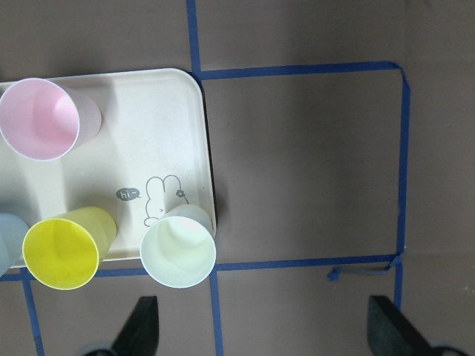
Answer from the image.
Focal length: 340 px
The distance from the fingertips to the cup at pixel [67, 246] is 31.7 centimetres.
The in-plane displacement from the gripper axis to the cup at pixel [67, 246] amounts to 21.3 centimetres left and 4.7 centimetres down.
